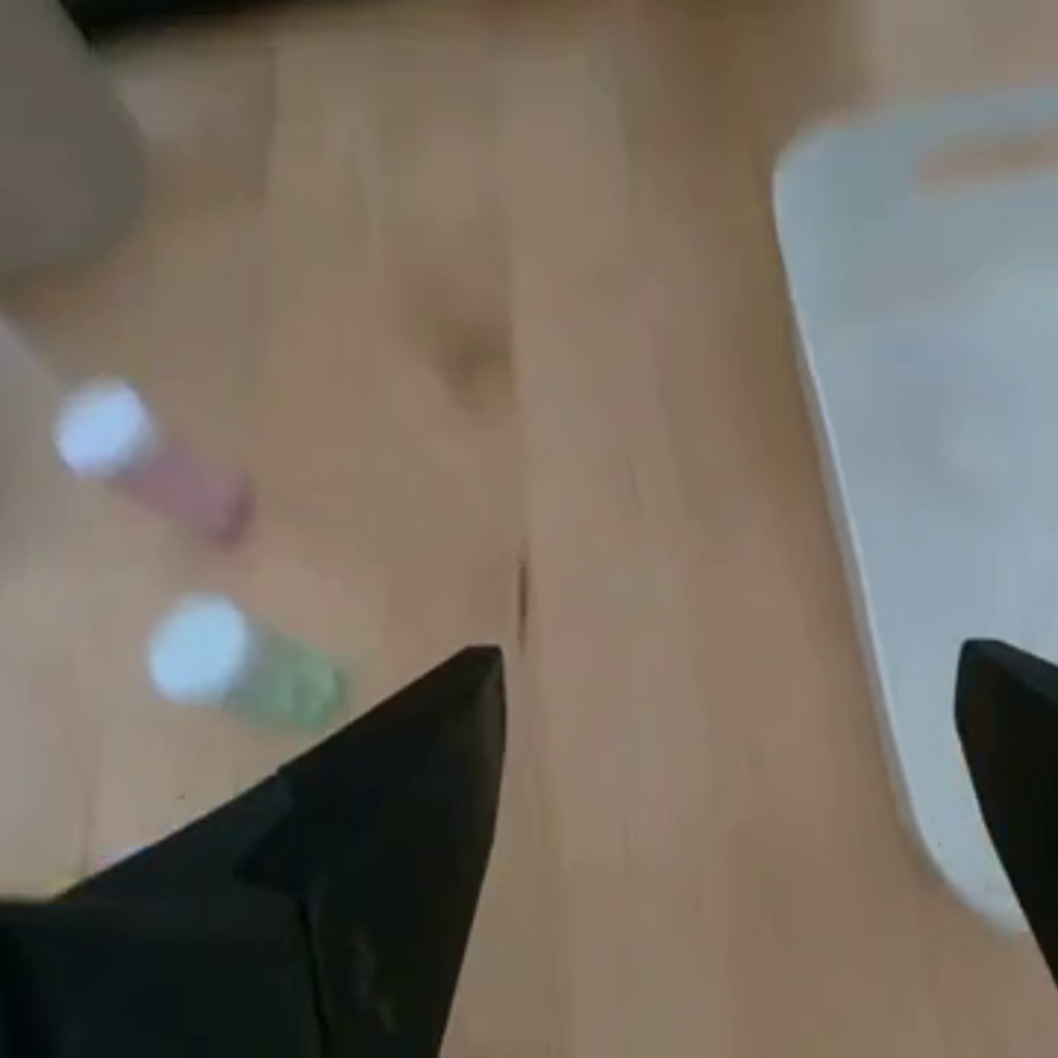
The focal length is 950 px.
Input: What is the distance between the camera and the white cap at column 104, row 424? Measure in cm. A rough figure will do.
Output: 26 centimeters or so.
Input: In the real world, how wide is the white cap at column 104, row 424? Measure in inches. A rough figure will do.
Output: 1 inch or so.
